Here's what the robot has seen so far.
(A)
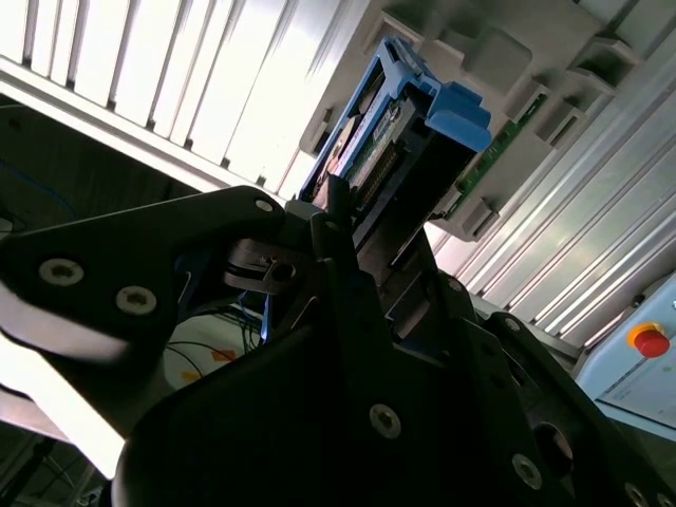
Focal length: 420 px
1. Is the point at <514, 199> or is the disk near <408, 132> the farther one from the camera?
The point at <514, 199>
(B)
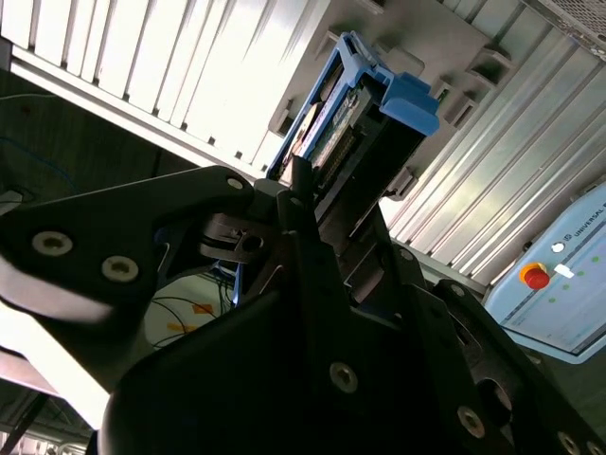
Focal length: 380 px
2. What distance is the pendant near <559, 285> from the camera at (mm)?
Approx. 541 mm
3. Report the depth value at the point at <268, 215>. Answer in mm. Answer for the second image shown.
Approx. 118 mm
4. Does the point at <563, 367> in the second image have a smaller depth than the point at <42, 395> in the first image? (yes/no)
No
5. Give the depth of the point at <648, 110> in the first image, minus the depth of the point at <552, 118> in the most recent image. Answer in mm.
-86 mm
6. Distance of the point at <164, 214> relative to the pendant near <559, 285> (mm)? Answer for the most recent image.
Approx. 615 mm
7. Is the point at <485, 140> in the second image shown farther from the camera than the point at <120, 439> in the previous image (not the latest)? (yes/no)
Yes
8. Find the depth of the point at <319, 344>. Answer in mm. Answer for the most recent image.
Approx. 72 mm
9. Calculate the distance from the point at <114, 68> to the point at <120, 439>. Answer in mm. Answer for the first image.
Approx. 414 mm
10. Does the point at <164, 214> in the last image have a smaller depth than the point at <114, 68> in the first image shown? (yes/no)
Yes
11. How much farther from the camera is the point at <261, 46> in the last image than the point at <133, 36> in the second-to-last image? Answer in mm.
68 mm
